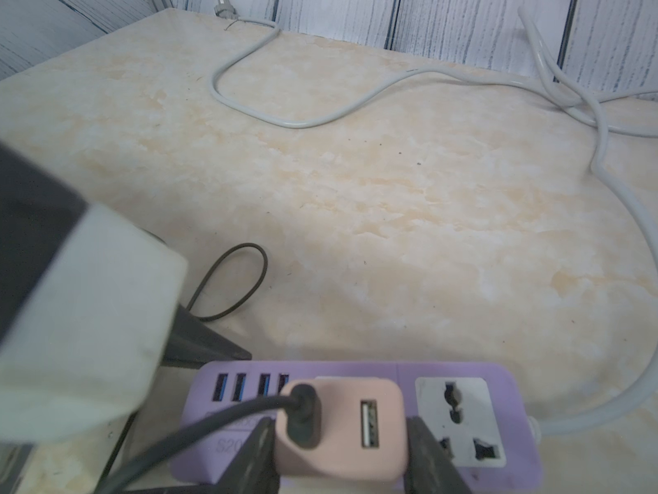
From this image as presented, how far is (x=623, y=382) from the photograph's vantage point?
5.51 inches

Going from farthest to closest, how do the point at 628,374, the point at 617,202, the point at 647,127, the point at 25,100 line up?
the point at 25,100 > the point at 647,127 > the point at 617,202 > the point at 628,374

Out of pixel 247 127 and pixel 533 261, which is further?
pixel 247 127

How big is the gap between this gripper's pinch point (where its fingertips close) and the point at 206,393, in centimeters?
6.7

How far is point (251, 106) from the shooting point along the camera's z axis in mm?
323

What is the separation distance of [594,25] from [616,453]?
0.379m

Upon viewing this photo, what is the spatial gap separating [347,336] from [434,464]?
102 mm

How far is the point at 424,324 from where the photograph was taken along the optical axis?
16.7 cm

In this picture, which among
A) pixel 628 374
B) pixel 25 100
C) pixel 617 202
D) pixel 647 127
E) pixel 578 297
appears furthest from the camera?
pixel 25 100

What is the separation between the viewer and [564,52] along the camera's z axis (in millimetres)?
314

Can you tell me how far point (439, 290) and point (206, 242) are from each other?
0.172 meters

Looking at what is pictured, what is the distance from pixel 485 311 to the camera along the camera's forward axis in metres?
0.168

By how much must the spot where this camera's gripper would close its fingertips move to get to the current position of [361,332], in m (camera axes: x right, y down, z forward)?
(0.016, -0.006, 0.075)

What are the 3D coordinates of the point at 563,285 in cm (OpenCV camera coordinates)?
(15.4, 2.4, 17.4)

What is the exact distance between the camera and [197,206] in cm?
23.9

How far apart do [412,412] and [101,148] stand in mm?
360

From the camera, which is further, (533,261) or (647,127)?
(647,127)

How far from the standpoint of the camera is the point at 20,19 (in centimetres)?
46.1

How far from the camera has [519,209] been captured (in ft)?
0.696

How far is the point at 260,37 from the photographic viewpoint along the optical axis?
0.430 metres

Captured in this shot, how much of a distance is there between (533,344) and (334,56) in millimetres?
385

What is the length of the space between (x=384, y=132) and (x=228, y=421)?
0.892 ft

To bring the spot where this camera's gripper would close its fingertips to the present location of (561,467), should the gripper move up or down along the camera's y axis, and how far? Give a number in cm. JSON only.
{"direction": "down", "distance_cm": 4.3}

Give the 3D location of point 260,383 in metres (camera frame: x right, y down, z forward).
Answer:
(-0.031, 0.058, 0.124)

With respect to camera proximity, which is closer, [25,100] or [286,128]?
[286,128]

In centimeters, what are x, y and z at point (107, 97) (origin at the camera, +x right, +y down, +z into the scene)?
(-26.9, -16.9, 35.6)

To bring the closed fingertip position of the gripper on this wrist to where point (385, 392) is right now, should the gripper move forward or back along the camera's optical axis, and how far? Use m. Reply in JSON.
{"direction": "back", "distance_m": 0.017}
